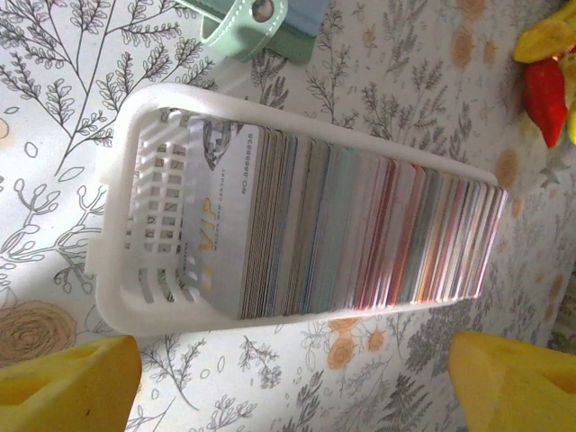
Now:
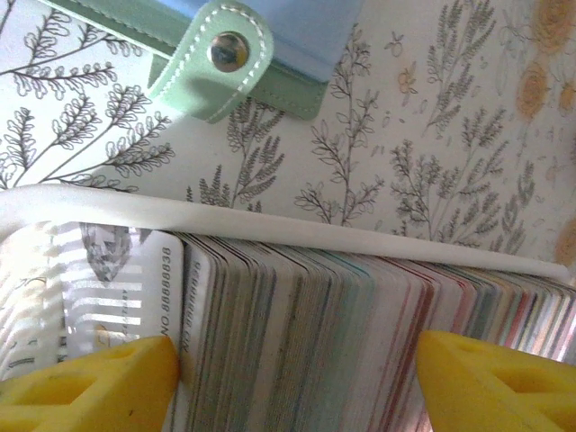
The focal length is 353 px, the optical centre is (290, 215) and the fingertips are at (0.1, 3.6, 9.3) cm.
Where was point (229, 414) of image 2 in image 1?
[273, 229]
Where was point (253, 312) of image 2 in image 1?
[285, 162]
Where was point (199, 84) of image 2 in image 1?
[242, 31]
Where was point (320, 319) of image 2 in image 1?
[325, 174]
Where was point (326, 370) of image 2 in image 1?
[330, 212]
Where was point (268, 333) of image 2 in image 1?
[294, 178]
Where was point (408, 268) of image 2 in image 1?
[379, 156]
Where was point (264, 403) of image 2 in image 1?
[293, 227]
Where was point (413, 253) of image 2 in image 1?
[384, 150]
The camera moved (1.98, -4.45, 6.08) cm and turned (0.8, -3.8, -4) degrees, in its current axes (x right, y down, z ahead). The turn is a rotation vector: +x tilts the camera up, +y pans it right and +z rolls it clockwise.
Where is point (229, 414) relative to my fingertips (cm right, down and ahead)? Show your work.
Same point in image 1: (273, 229)
Lens distortion: small
With the camera's turn undone = (273, 229) rotated by (-0.8, 3.8, 4) degrees = (295, 234)
Disparity in y = 234 - 414 = -180 px
Pixels from centre = 234 - 215 = 19 px
Depth = (focal length * move down - pixels from centre * move ahead) / disparity = (353 * (-4.45) - 19 * 6.08) / (-180) = (-1570.85 - 115.52) / (-180) = -1686.37 / (-180) = 9.4 cm
Right of the camera = (x - centre x) * depth / focal length = (229 - 290) * 9.4 / 353 = -1.6 cm
Down from the camera = (y - centre y) * depth / focal length = (414 - 215) * 9.4 / 353 = 5.3 cm
Offset = (right, down, depth) - fingertips = (-1.6, 5.3, 9.4) - (0.1, 3.6, 9.3) = (-1.7, 1.7, 0.1) cm
Between the fingers? maybe
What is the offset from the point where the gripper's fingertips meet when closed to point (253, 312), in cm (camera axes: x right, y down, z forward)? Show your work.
Same point in image 1: (285, 162)
Lens distortion: small
With the camera's turn undone = (285, 162) rotated by (-0.8, 3.8, 4) degrees = (312, 168)
Disparity in y = 168 - 312 = -144 px
Pixels from centre = 168 - 215 = -47 px
Depth = (focal length * move down - pixels from centre * move ahead) / disparity = (353 * (-4.45) - (-47) * 6.08) / (-144) = (-1570.85 - (-285.76)) / (-144) = -1285.09 / (-144) = 8.9 cm
Right of the camera = (x - centre x) * depth / focal length = (253 - 290) * 8.9 / 353 = -0.9 cm
Down from the camera = (y - centre y) * depth / focal length = (312 - 215) * 8.9 / 353 = 2.4 cm
Offset = (right, down, depth) - fingertips = (-0.9, 2.4, 8.9) - (0.1, 3.6, 9.3) = (-1.0, -1.2, -0.4) cm
Between the fingers? maybe
